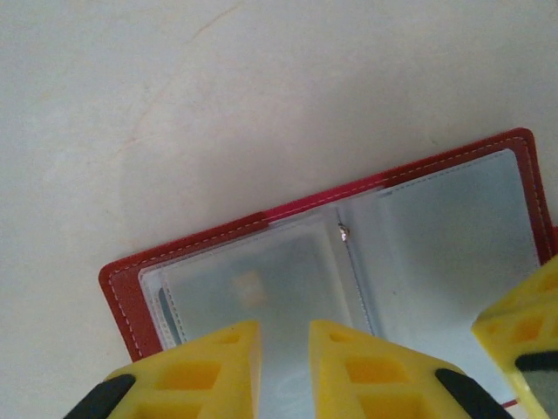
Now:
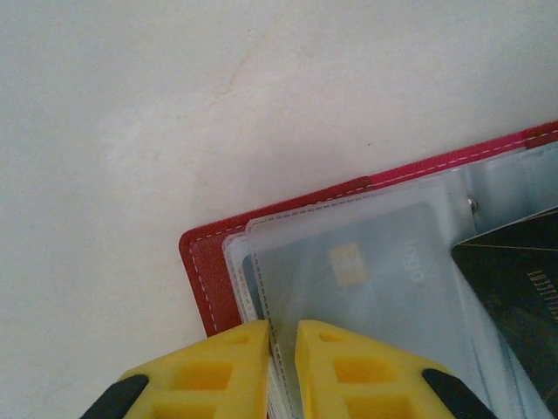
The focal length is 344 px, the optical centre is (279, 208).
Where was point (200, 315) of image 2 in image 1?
[119, 333]
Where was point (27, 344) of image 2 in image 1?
out of view
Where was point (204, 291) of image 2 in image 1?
[124, 316]
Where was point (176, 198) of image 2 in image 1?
[91, 234]
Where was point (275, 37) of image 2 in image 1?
[172, 93]
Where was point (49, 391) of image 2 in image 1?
out of view
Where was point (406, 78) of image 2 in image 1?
[284, 127]
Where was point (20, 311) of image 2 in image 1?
out of view
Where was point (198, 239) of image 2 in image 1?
[116, 272]
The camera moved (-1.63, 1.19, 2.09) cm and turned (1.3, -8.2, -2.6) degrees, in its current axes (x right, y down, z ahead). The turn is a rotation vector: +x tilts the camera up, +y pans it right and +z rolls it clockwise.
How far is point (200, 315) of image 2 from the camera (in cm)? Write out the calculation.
Match in image 1: (119, 333)
Lens distortion: small
With the camera's turn undone = (119, 333) rotated by (-1.3, 8.2, 2.6) degrees = (169, 329)
Shift in x = 169 - 200 = -31 px
Pixels from centre = 169 - 279 = -110 px
Depth = (focal length * move right - pixels from centre * move ahead) / shift = (344 * (-1.63) - (-110) * 2.09) / (-31) = (-560.72 - (-229.9)) / (-31) = -330.82 / (-31) = 10.7 cm
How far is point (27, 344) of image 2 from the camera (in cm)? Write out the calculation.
Match in image 1: out of view, so can't triangulate
Depth by eye ≈ 10.9 cm
